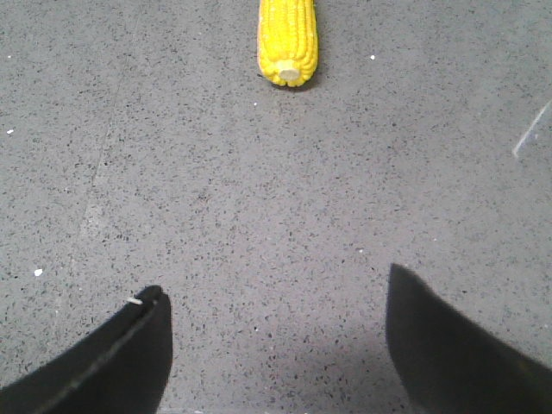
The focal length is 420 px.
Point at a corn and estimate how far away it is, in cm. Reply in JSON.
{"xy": [286, 36], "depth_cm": 34.8}
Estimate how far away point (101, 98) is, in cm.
36.7
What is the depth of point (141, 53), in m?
0.396
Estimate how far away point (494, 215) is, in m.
0.311
